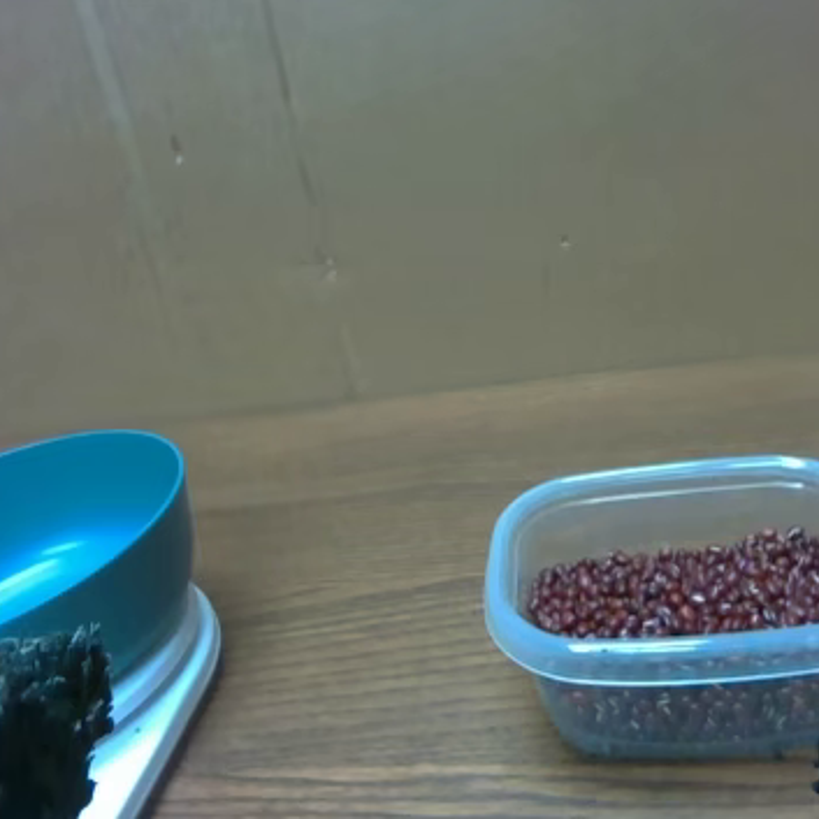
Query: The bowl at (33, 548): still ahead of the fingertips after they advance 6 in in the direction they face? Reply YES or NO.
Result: YES
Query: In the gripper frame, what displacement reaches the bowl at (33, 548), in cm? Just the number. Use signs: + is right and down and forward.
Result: [-24.0, 16.9, 25.7]
